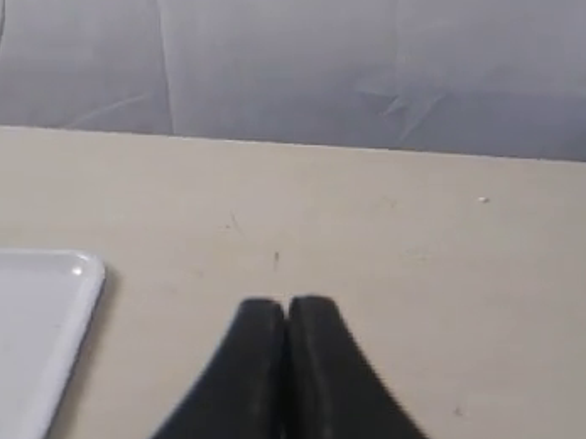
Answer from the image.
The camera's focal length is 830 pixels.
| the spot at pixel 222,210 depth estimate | 26.6 inches |
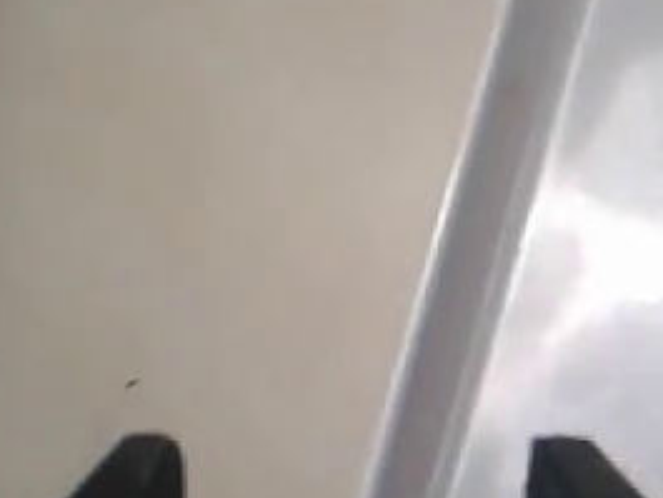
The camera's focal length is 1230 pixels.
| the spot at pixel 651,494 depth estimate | 8.6 inches |
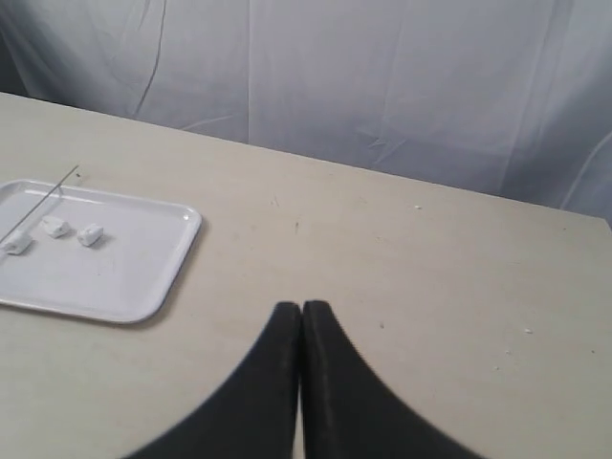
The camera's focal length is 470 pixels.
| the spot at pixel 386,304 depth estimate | 20.7 inches |
